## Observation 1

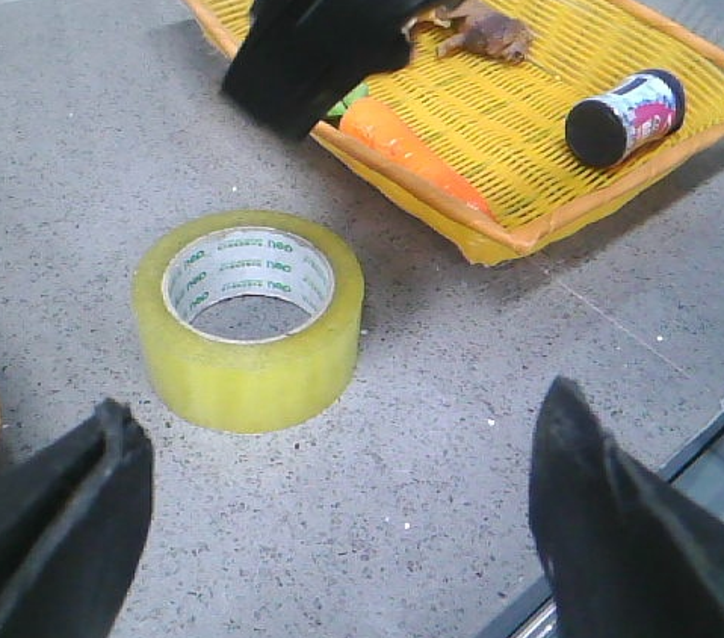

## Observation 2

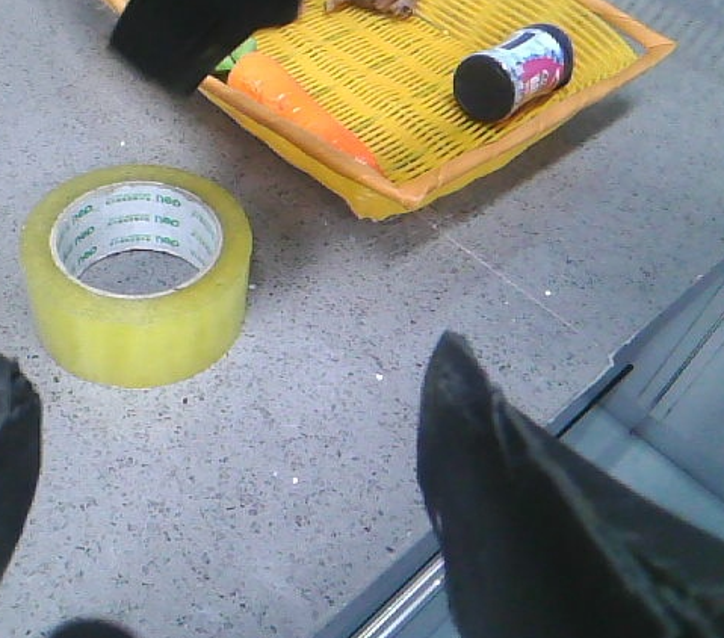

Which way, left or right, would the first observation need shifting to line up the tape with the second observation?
left

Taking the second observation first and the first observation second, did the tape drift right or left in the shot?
right

